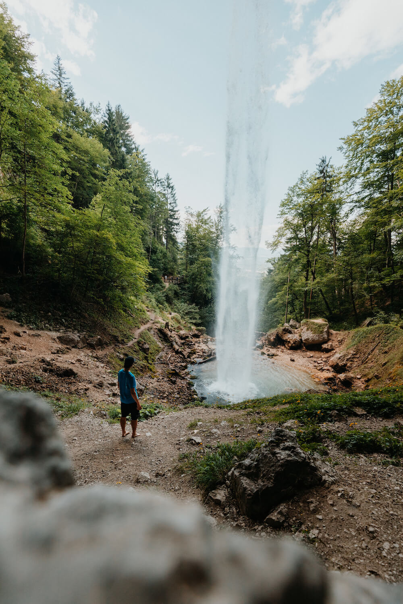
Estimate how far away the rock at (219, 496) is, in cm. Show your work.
Opposite edges: (207, 496), (228, 496)
True span ≈ 27.5 cm
Span in the image = 228 - 207 = 21 px
Focal length ≈ 210 px
Depth = focal length × true span / span in the image = 210 × 27.5 / 21 = 275.0 cm
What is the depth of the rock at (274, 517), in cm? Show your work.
Opposite edges: (266, 523), (285, 505)
True span ≈ 27.3 cm
Span in the image = √((285 - 266)² + (523 - 505)²) = 26 px
Depth = focal length × true span / span in the image = 210 × 27.3 / 26 = 220.5 cm
